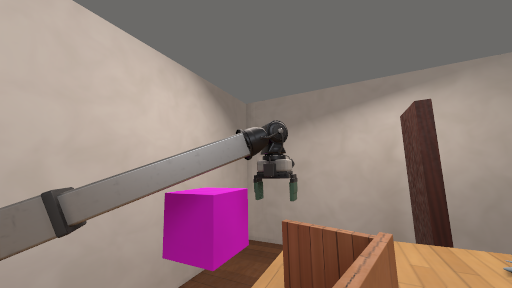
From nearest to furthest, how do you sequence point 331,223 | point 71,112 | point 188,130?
point 71,112 → point 188,130 → point 331,223

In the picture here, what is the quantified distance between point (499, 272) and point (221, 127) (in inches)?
115.14

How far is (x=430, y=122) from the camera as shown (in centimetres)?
168.6

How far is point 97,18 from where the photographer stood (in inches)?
64.92

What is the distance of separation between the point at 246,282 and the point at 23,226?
2388mm

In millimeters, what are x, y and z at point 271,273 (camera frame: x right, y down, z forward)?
(79, 663, 997)

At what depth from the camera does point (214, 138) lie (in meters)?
2.939

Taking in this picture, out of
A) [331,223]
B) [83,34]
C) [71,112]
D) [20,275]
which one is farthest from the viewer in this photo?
[331,223]

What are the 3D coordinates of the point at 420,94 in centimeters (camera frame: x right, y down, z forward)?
(227.5, -68.5, 269.3)

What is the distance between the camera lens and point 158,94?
2124mm

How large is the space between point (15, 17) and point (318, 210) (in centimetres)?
365.7

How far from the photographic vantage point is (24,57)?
4.110ft

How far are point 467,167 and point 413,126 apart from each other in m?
1.343

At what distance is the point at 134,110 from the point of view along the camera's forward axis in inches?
73.66

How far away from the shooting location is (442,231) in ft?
5.174

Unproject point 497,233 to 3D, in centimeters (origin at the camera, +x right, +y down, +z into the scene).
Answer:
(277.3, 102.8, 223.6)

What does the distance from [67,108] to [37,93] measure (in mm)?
168

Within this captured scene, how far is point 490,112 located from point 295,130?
7.896ft

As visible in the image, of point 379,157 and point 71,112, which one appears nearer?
point 71,112

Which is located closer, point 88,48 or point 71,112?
point 71,112

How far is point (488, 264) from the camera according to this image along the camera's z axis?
1033mm

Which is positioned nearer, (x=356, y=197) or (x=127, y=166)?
(x=127, y=166)

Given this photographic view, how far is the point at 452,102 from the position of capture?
8.315 ft
